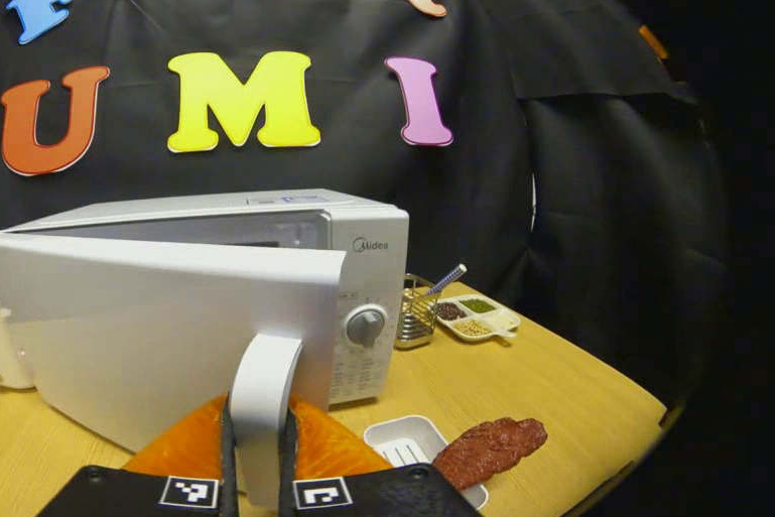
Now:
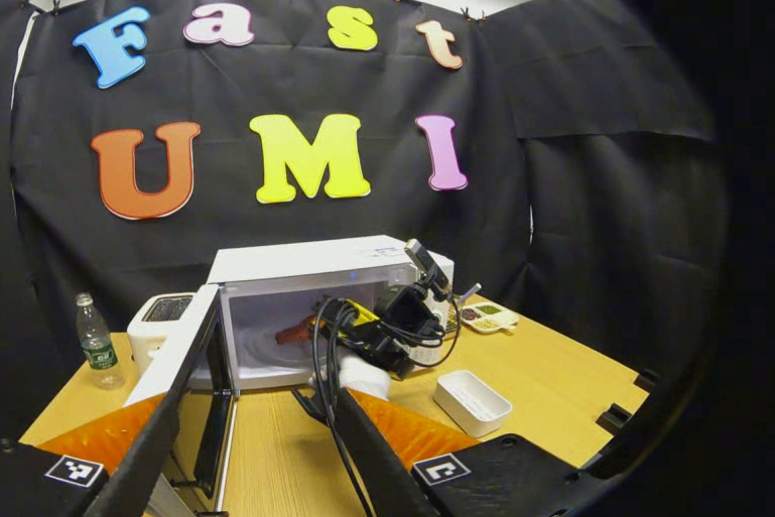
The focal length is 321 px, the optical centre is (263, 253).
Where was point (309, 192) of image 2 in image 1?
[237, 140]
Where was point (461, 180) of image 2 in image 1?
[444, 136]
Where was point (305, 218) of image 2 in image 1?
[235, 173]
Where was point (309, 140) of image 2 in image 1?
[242, 79]
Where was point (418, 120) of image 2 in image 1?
[389, 61]
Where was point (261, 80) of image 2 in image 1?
[189, 18]
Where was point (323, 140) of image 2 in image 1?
[259, 79]
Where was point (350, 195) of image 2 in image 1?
[292, 144]
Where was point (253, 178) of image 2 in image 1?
[166, 123]
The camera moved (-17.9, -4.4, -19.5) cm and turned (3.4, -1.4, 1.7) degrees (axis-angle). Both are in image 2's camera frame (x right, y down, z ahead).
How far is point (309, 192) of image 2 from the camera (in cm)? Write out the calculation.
Match in image 1: (237, 140)
Lens distortion: too large to triangulate
Estimated depth ≈ 88.0 cm
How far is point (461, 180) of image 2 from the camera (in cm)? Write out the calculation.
Match in image 1: (444, 136)
Lens distortion: too large to triangulate
Estimated depth ≈ 90.0 cm
